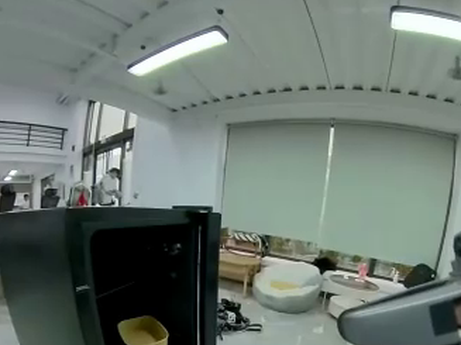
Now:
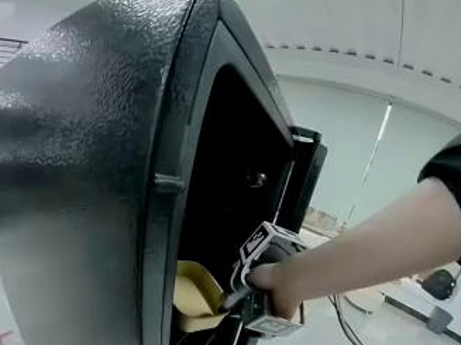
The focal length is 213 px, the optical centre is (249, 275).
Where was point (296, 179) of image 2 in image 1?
[202, 241]
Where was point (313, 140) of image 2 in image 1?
[207, 211]
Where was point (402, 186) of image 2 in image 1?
[361, 201]
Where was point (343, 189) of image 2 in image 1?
[308, 215]
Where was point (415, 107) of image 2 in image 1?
[356, 124]
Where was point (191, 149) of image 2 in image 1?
[89, 274]
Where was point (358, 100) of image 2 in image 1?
[304, 132]
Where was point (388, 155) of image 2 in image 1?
[341, 174]
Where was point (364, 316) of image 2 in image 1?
hidden
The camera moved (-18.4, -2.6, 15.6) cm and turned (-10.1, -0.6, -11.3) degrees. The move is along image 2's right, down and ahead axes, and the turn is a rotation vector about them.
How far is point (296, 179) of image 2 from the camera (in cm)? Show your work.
In image 1: (202, 241)
Lens distortion: too large to triangulate
Depth ≈ 39.1 cm
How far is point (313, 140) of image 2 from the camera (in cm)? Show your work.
In image 1: (207, 211)
Lens distortion: too large to triangulate
Depth ≈ 35.4 cm
